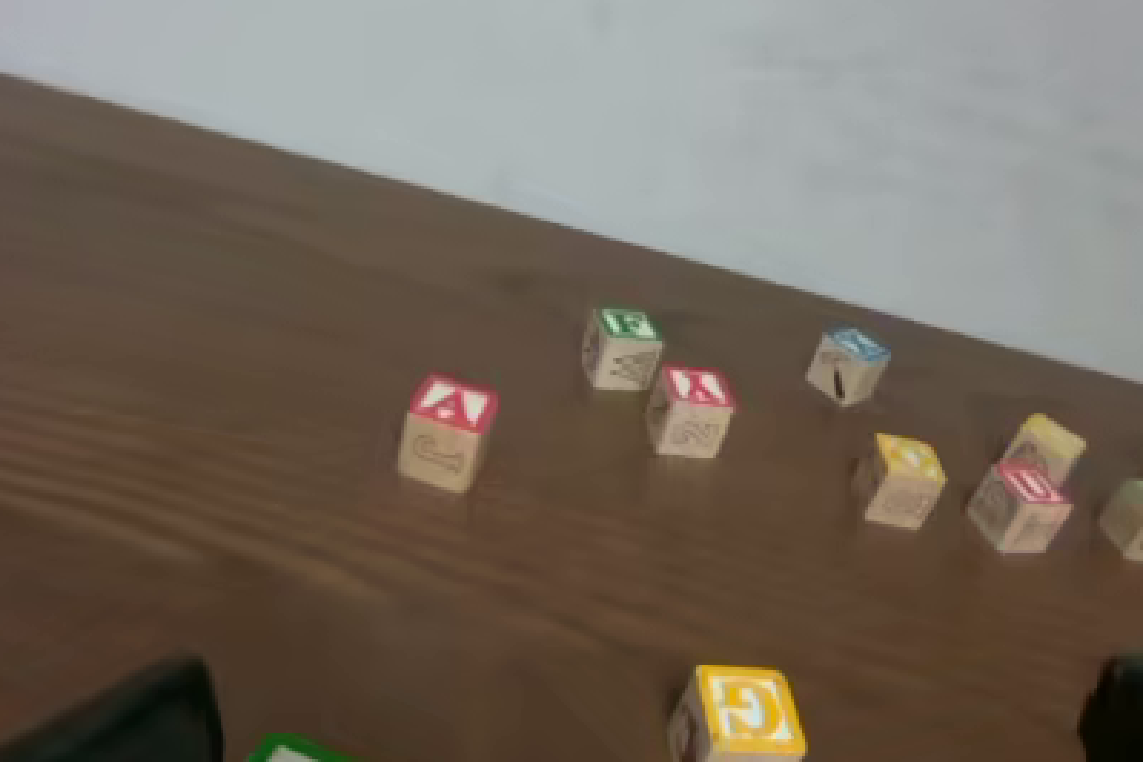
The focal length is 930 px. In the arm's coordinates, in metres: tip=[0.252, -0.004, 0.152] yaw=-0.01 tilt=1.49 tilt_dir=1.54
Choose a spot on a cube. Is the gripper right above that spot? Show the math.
Cube: at (737, 734)
Where the gripper would land: below the image
Gap right in the image ≈ 0.071 m
Gap up in the image ≈ 0.116 m
Image right, in the arm's axes = (cos(yaw), sin(yaw)) = (cos(-0.01), sin(-0.01)) = (1.000, -0.010)
Image up, in the arm's axes = (-sin(yaw), cos(yaw)) = (0.010, 1.000)
Move = gap right × image right + gap up × image up = 0.071 × (1.000, -0.010) + 0.116 × (0.010, 1.000) = (0.072, 0.115) m
Target = tip + move = (0.252, -0.004) + (0.072, 0.115) = (0.324, 0.111) m
Length of the move = √(0.072² + 0.115²) = 0.136 m
Lined up (within 0.02 m)? 0.136 ≥ 0.02, so no
